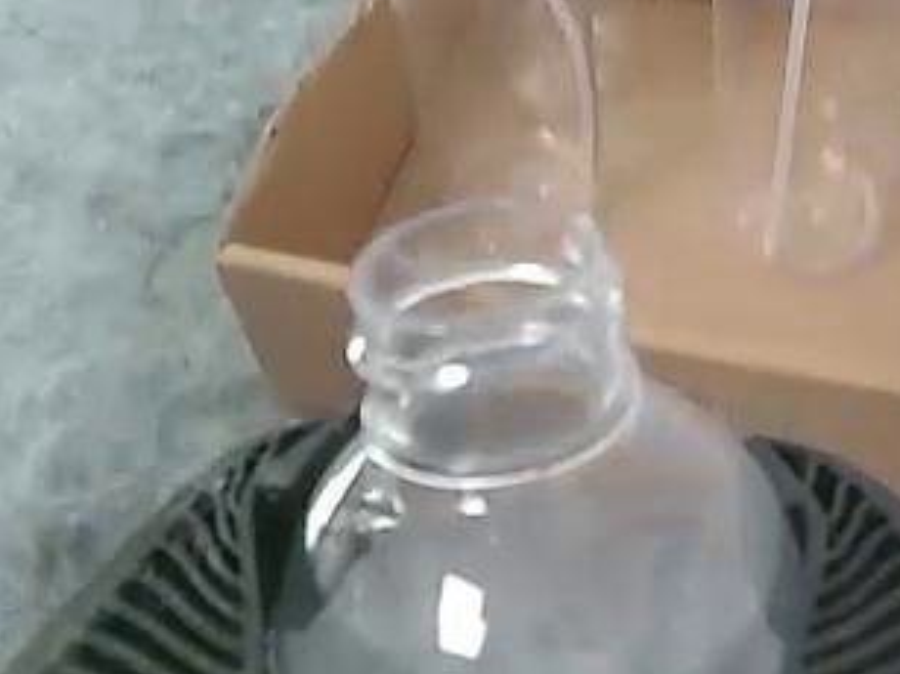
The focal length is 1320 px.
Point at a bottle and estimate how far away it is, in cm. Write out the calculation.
Pixel: (532, 616)
Edge pixels: (297, 543), (790, 543)
Apparent span = 790 - 297 = 493 px
Actual span ≈ 4.1 cm
Depth = focal length * actual span / apparent span = 1320 * 4.1 / 493 = 11.0 cm
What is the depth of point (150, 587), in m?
0.099
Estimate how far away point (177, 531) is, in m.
0.105
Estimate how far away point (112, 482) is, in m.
0.279
